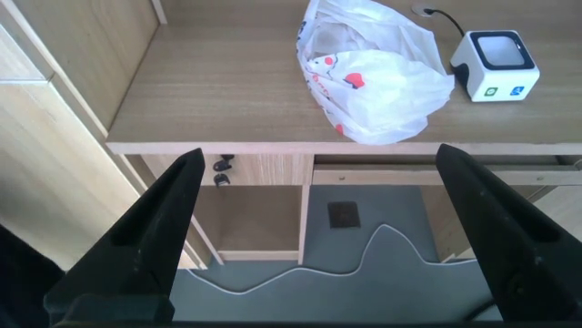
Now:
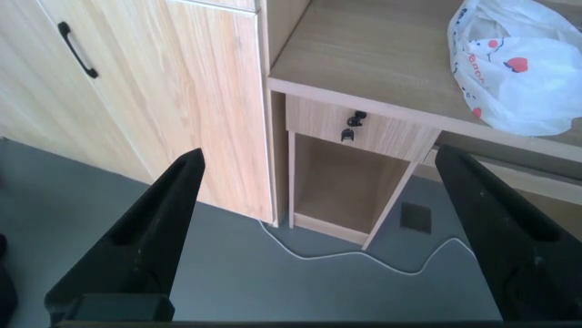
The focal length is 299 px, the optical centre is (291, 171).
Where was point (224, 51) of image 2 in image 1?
[38, 126]
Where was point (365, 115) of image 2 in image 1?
[232, 156]
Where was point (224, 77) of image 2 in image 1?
[56, 152]
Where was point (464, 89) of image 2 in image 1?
[322, 107]
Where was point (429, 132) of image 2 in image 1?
[303, 157]
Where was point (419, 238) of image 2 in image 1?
[351, 235]
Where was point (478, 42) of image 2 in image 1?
[316, 60]
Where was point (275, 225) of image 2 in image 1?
[204, 267]
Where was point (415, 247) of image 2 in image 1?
[349, 245]
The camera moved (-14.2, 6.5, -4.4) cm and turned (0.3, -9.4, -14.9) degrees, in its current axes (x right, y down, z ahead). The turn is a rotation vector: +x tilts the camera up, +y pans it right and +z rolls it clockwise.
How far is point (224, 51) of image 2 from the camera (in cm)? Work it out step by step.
In image 1: (38, 126)
Lens distortion: small
Without the rotation = (38, 126) rotated by (-0.3, 9.4, 14.9) degrees = (129, 82)
Parallax in x = 129 − 224 = -95 px
Pixels from centre = 129 − 291 = -162 px
Depth = (focal length × move right − pixels from centre × move ahead) ÷ parallax = (299 × (-14.2) − (-162) × (-4.4)) ÷ (-95) = (-4245.8 − 712.8) ÷ (-95) = -4958.6 ÷ (-95) = 52.2 cm
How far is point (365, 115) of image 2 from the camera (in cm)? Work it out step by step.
In image 1: (232, 156)
Lens distortion: small
Without the rotation = (232, 156) rotated by (-0.3, 9.4, 14.9) degrees = (287, 150)
Parallax in x = 287 − 365 = -78 px
Pixels from centre = 287 − 291 = -4 px
Depth = (focal length × move right − pixels from centre × move ahead) ÷ parallax = (299 × (-14.2) − (-4) × (-4.4)) ÷ (-78) = (-4245.8 − 17.6) ÷ (-78) = -4263.4 ÷ (-78) = 54.7 cm
